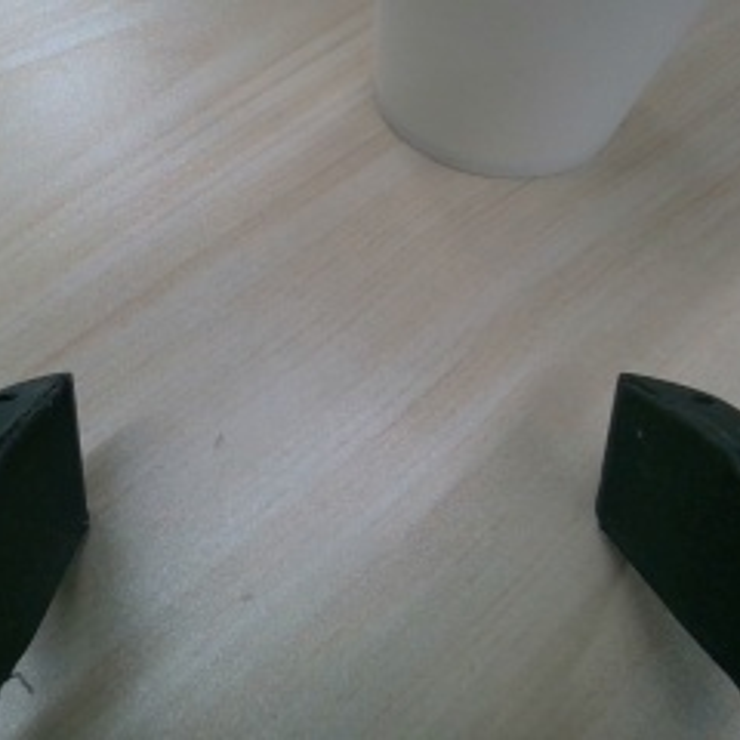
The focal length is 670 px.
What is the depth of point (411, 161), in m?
0.140
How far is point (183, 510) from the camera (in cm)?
10.4
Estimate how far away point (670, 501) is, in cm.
7.8
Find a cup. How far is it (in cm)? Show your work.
Pixel: (513, 78)
Opposite edges: (377, 87), (642, 87)
Size in the image = 642 − 377 = 265 px
Physical size ≈ 5.0 cm
Distance = focal length × physical size ÷ size in the image = 670 × 5.0 ÷ 265 = 12.6 cm
